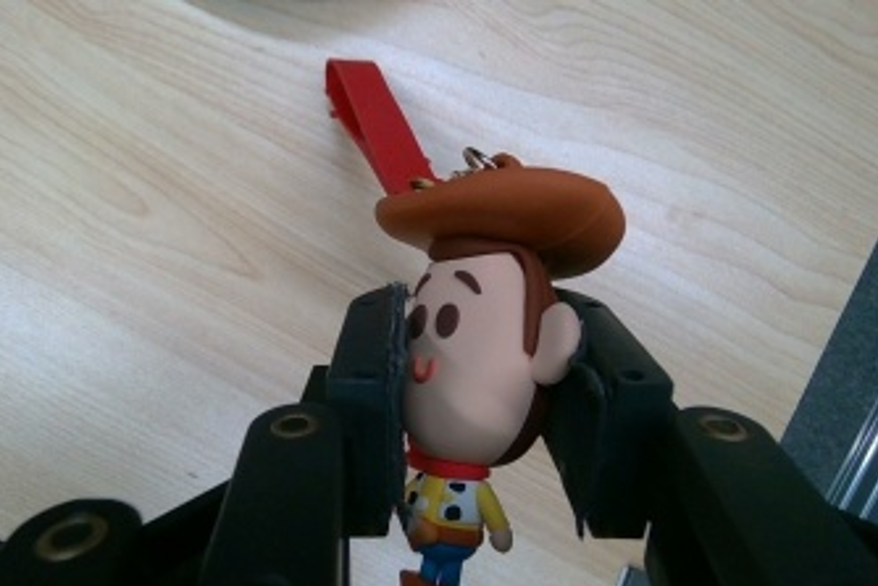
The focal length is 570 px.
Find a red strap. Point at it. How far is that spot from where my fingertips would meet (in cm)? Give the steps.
Where the fingertips would meet: pixel (470, 348), depth ≈ 11.2 cm
Red strap: pixel (366, 109), depth ≈ 21.2 cm
Forward = object depth - fingertip depth = 21.2 - 11.2 = 10.0 cm
Right of the fingertips ≈ -3.0 cm
Down from the fingertips ≈ -8.3 cm
Straight-line distance = √(forward² + right² + down²) = √(10.0² + (-3.0)² + (-8.3)²) = 13.3 cm
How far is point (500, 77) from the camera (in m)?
0.235
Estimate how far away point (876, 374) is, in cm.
94.0
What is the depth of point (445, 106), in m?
0.233
